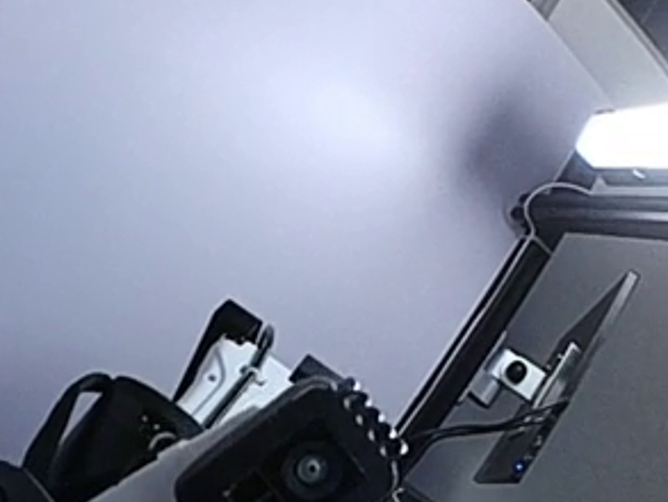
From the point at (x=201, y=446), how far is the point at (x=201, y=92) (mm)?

574 mm.

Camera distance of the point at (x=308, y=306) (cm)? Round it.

78 cm.

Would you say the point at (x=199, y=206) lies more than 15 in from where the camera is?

Yes.

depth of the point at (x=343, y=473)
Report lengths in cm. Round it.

19 cm.

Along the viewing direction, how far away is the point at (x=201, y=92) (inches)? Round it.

29 in.

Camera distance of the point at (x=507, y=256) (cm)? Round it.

87 cm.

